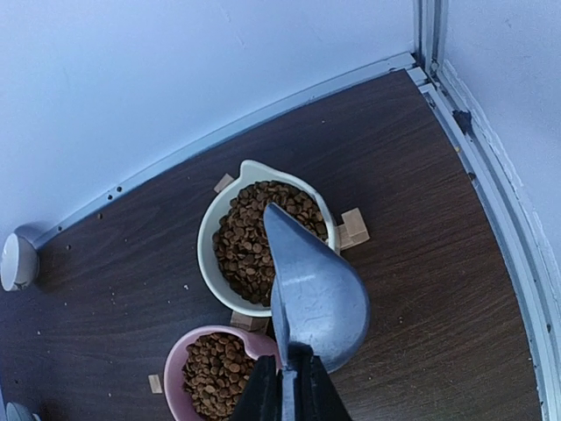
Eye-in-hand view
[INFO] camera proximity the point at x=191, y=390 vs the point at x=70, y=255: The point at x=191, y=390
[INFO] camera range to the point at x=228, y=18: 24.4 cm
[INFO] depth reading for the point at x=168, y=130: 36.3 cm
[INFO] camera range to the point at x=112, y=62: 24.5 cm
